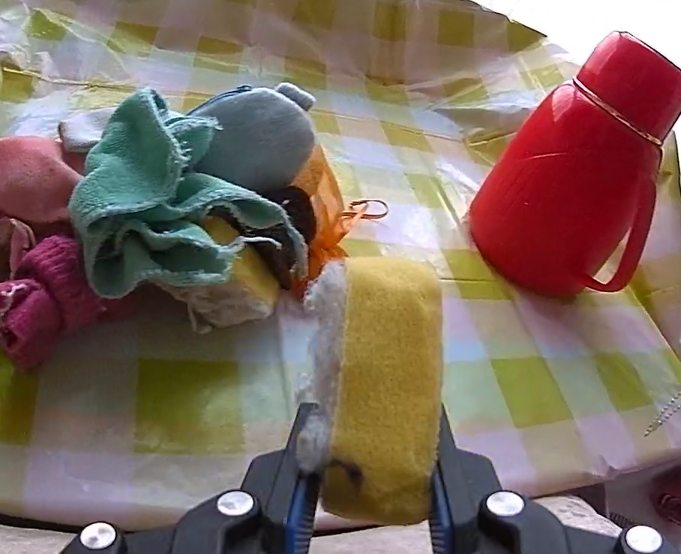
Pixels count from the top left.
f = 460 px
Q: Tell me how far into the scene the yellow sponge seen at (385, 384) sits, measured from the camera. Answer in centimeters. Return JSON.
A: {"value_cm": 9.2}
